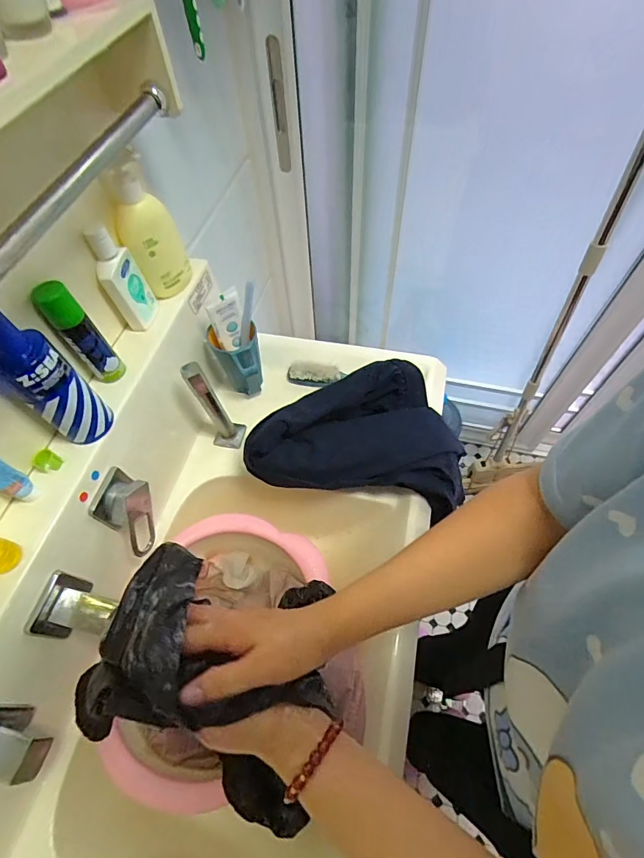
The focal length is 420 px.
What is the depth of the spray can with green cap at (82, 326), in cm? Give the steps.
Edges: (39, 284), (116, 381)
True size ≈ 13.6 cm
Size in the image = sqrt((116 - 39)^2 + (381 - 284)^2) = 124 px
Depth = focal length * true size / size in the image = 420 * 13.6 / 124 = 46.1 cm
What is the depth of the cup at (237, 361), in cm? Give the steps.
Edges: (252, 322), (252, 397)
True size ≈ 11.7 cm
Size in the image = 397 - 322 = 75 px
Depth = focal length * true size / size in the image = 420 * 11.7 / 75 = 65.5 cm
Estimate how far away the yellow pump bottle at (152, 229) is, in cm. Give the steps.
Edges: (113, 174), (185, 288)
True size ≈ 17.0 cm
Size in the image = sqrt((185 - 113)^2 + (288 - 174)^2) = 135 px
Depth = focal length * true size / size in the image = 420 * 17.0 / 135 = 52.9 cm
